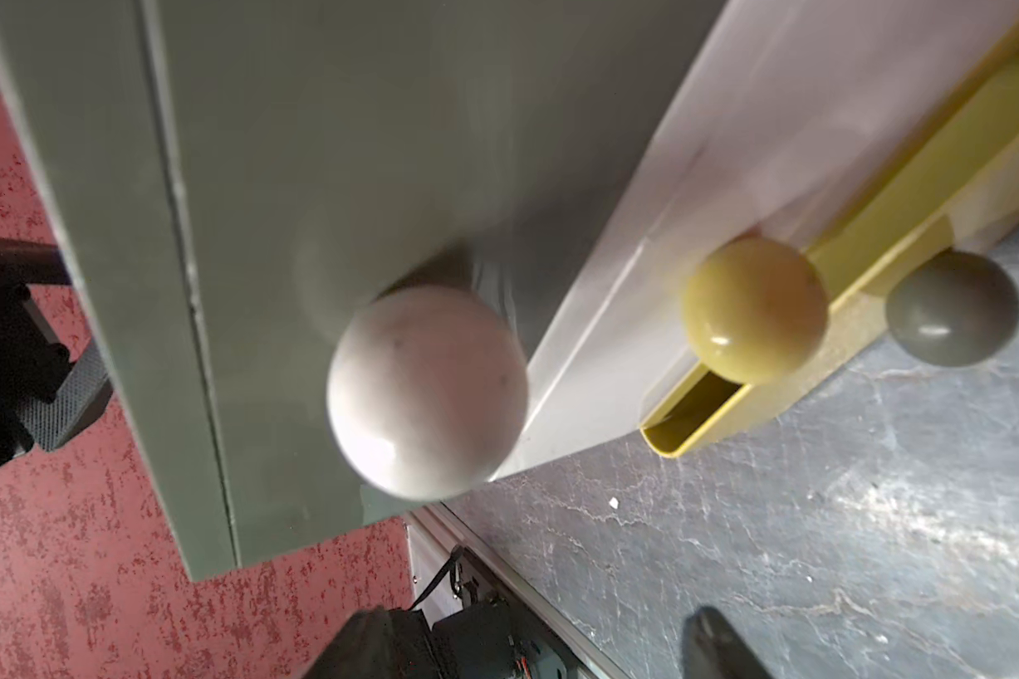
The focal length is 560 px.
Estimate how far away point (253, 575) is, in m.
0.699
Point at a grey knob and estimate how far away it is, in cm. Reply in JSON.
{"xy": [952, 309], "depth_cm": 13.9}
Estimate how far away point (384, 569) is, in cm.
78.4
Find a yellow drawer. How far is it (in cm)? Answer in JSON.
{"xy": [887, 252], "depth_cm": 13.0}
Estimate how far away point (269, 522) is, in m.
0.125
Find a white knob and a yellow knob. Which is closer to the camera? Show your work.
White knob: at (425, 391), depth: about 7.1 cm
Yellow knob: at (754, 309), depth: about 11.1 cm
Depths: 7.1 < 11.1
Answer: white knob
